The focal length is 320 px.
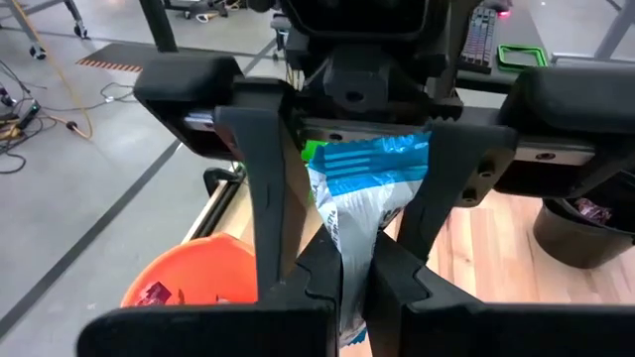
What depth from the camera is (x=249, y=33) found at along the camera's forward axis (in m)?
3.367

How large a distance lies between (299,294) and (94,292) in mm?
1705

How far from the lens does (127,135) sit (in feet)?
7.144

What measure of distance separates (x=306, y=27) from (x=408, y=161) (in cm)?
6.5

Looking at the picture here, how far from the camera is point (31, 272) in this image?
4.781 feet

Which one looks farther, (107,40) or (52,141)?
(107,40)

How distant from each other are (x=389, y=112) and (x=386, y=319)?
3.19 inches

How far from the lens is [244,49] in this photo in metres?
3.093

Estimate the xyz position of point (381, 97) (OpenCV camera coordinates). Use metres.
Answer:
(0.022, -0.030, 0.116)

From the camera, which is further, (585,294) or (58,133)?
(58,133)

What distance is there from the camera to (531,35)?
989 millimetres

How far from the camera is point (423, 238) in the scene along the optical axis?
0.342 feet

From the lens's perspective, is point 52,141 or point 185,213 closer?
point 185,213

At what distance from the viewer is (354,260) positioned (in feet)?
0.269

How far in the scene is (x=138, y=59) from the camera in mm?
2994

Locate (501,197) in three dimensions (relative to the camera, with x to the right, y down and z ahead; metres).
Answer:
(0.349, 0.031, 0.615)

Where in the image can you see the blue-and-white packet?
(367, 198)

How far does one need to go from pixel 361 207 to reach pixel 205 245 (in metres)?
0.363
